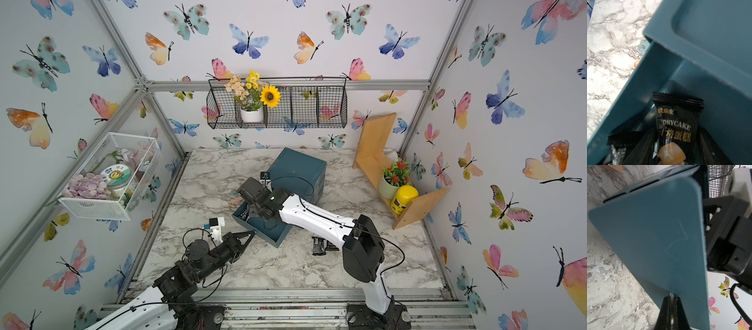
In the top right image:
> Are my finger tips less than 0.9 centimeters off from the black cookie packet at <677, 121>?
nope
